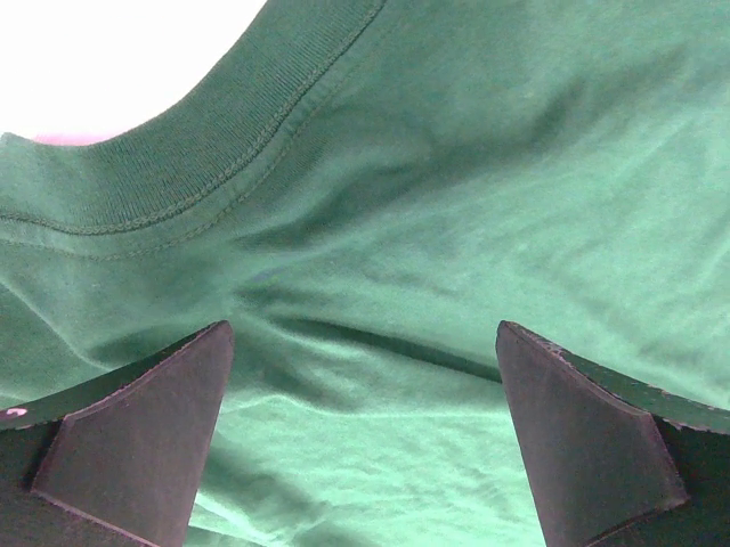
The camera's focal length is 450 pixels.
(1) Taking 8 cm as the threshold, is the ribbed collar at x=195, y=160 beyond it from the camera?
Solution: yep
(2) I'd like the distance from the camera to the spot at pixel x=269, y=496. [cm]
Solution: 24.7 cm
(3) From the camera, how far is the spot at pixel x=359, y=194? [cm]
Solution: 15.9 cm
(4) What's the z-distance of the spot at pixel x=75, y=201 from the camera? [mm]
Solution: 135 mm
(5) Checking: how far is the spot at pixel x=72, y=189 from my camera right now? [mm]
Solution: 133 mm
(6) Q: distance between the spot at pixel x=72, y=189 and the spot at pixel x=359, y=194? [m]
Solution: 0.090 m
